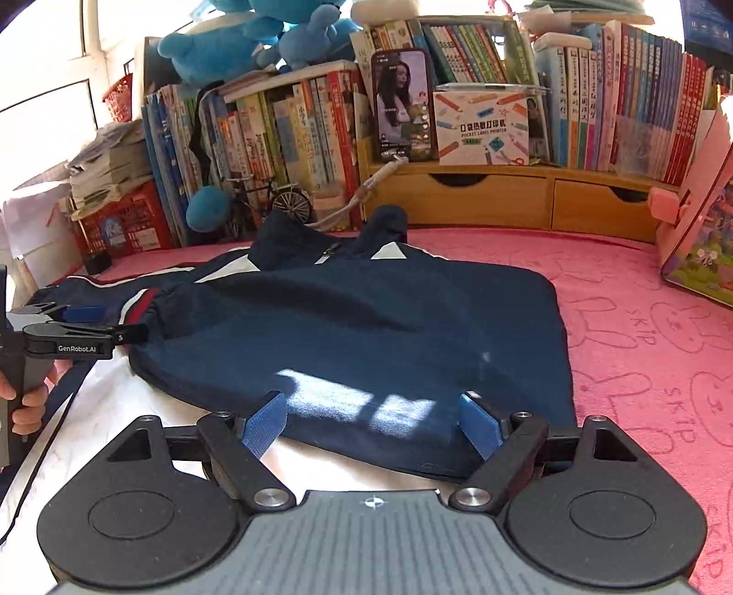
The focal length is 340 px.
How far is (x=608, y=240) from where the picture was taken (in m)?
0.38

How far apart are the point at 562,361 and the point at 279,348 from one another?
0.632 ft

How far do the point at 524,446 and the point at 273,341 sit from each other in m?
0.21

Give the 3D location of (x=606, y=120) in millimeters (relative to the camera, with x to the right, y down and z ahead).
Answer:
(305, -258, 324)

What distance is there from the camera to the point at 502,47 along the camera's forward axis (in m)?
0.35

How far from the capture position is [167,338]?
10.99 inches

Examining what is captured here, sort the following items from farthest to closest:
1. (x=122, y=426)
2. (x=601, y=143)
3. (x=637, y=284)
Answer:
(x=601, y=143) → (x=637, y=284) → (x=122, y=426)

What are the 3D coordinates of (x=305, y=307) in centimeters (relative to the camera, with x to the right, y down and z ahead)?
(-5.8, -0.7, 28.4)

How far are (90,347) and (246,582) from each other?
276 millimetres

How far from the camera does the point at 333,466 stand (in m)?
0.18

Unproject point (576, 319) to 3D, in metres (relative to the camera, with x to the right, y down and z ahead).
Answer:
(0.181, 0.004, 0.276)

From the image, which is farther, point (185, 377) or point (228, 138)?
point (228, 138)

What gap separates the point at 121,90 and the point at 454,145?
61.3 cm

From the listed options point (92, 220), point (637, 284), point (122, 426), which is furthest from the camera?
point (92, 220)

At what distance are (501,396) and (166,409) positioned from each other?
236mm

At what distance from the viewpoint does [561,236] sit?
1.313ft

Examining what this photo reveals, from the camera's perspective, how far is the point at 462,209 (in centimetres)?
43.0

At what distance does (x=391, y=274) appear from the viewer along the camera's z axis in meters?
0.28

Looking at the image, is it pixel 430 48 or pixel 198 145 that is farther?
pixel 198 145

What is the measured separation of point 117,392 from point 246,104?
1.444 ft

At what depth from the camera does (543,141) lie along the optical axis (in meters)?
0.39

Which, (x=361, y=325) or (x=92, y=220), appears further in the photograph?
(x=92, y=220)

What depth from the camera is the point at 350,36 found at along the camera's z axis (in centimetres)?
37.8
